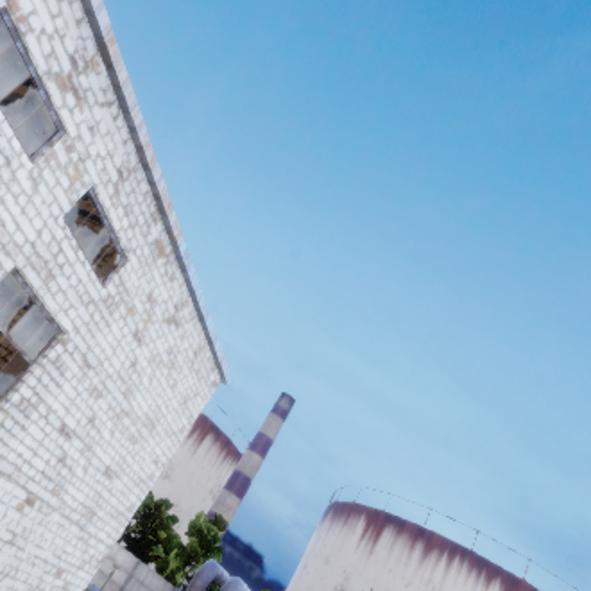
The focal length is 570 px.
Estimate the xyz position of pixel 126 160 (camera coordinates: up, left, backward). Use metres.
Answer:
(3.32, 4.19, -13.22)

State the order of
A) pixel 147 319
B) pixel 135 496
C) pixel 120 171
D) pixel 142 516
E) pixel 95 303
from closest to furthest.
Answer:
1. pixel 120 171
2. pixel 95 303
3. pixel 147 319
4. pixel 135 496
5. pixel 142 516

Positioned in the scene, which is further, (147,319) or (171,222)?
(147,319)

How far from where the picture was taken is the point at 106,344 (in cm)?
1561

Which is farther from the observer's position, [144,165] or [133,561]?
[133,561]

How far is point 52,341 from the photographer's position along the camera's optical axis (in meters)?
13.7

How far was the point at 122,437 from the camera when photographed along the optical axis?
18.6 m

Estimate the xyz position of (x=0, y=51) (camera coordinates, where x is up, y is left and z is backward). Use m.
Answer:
(6.33, 7.67, -13.35)

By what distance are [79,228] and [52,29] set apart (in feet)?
25.7

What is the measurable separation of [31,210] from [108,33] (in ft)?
13.0

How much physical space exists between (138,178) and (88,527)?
1190 cm

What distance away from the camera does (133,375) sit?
17608 millimetres

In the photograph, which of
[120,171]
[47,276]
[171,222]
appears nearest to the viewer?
[47,276]

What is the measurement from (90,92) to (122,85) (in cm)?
76

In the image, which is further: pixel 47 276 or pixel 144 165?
pixel 144 165

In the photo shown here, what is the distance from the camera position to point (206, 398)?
2371cm

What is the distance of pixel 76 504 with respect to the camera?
57.6 feet

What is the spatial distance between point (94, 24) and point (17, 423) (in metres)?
9.40

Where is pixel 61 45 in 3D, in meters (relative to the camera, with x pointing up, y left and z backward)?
(4.85, 4.56, -10.13)

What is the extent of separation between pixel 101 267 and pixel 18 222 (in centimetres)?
495

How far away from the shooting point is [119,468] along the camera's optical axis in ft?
62.9

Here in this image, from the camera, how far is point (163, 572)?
3967 cm

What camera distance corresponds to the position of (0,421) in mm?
12937
